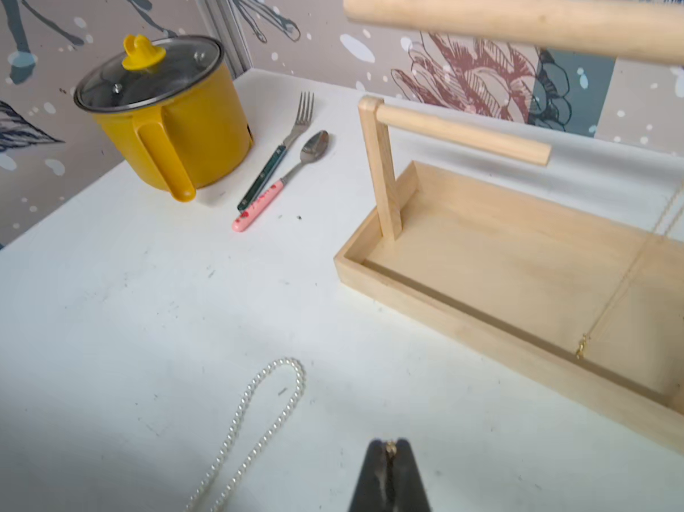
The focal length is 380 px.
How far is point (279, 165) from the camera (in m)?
0.516
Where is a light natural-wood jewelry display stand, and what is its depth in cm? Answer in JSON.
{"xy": [499, 266], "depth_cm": 37.1}
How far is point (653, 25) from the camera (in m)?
0.128
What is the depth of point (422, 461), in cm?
27.5
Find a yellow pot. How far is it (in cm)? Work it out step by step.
Pixel: (159, 96)
Edges: (122, 154), (224, 65)
Apparent span = √((224 − 122)² + (154 − 65)²) = 135 px
Real span ≈ 15.4 cm
Distance from the camera = focal length × real span / apparent span = 380 × 15.4 / 135 = 43.3 cm
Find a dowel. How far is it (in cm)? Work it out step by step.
Pixel: (473, 136)
Edges: (376, 112), (548, 156)
Apparent span = √((548 − 376)² + (156 − 112)²) = 178 px
Real span ≈ 13.0 cm
Distance from the camera = focal length × real span / apparent span = 380 × 13.0 / 178 = 27.8 cm
